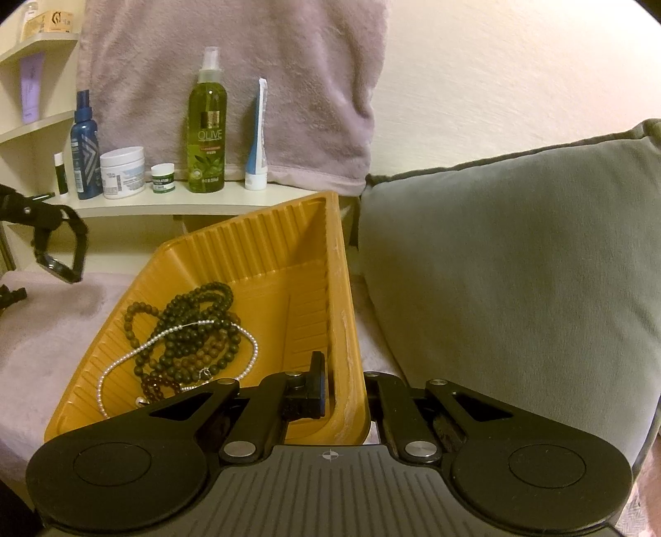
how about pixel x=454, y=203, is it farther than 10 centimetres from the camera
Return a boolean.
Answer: true
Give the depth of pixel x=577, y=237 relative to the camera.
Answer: 14.7 centimetres
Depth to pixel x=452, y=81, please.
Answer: 36.1 centimetres
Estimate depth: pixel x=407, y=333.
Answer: 27.0 centimetres
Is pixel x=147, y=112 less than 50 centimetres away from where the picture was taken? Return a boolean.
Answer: true
